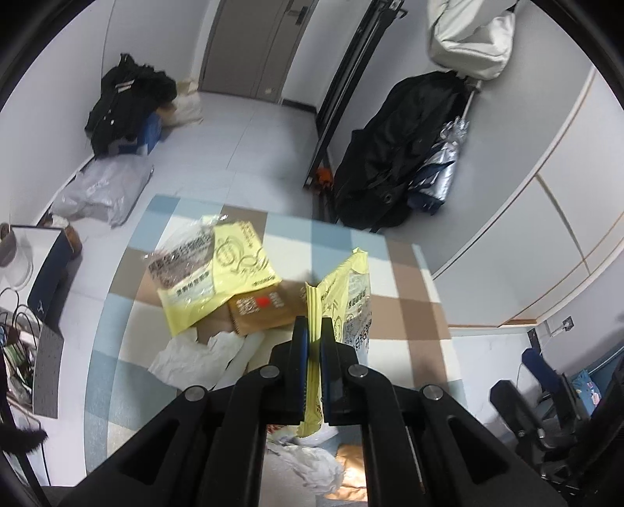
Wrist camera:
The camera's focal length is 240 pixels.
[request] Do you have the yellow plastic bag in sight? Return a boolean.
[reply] true
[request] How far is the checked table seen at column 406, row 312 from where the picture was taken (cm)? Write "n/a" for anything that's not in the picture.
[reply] The depth is 30.1 centimeters.
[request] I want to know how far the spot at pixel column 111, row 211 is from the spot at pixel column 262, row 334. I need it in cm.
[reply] They're about 77.1 centimeters apart.
